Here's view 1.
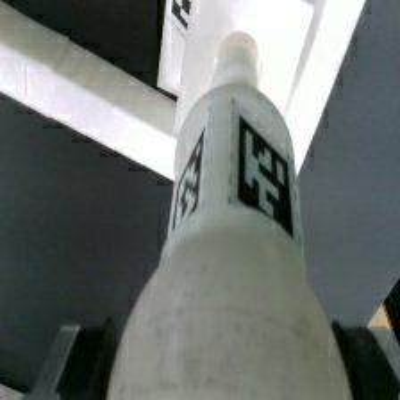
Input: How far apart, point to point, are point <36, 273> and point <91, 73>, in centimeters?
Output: 16.4cm
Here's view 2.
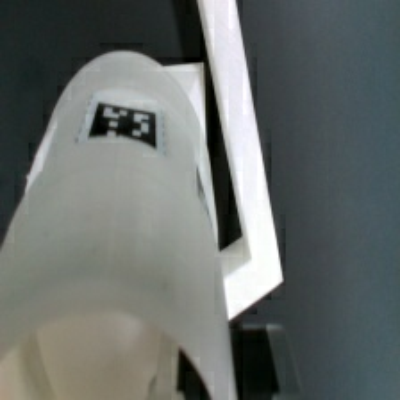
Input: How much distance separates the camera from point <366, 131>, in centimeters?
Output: 23.8cm
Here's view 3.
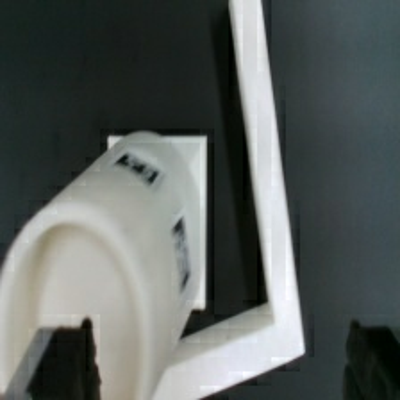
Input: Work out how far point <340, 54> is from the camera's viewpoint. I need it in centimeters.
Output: 24.3cm
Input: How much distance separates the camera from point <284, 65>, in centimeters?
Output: 24.5cm
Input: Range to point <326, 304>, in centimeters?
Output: 25.5cm
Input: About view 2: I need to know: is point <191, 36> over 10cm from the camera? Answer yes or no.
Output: Yes
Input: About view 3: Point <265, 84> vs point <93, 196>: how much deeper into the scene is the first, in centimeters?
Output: 10.4cm
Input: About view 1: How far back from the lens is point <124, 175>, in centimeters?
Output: 24.4cm
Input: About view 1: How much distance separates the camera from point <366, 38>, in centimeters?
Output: 19.8cm
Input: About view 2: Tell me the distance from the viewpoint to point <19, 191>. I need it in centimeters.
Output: 21.4cm
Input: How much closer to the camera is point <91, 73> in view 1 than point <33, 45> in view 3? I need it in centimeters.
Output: 5.9cm
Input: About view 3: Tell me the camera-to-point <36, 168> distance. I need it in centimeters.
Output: 26.0cm
